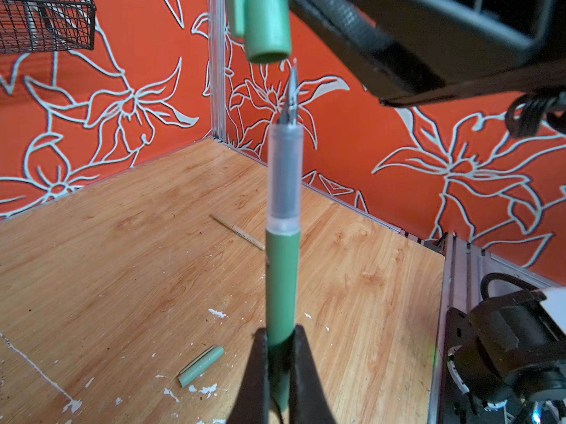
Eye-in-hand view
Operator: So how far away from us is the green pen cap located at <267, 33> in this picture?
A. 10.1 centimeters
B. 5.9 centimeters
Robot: B.
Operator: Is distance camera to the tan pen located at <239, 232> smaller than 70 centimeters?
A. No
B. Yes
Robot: B.
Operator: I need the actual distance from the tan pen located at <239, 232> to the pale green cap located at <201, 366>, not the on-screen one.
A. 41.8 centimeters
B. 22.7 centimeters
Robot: B.
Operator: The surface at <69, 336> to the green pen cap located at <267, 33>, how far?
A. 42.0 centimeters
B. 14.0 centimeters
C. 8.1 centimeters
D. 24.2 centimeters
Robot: A.
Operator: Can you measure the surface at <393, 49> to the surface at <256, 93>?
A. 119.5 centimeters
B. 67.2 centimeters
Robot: B.
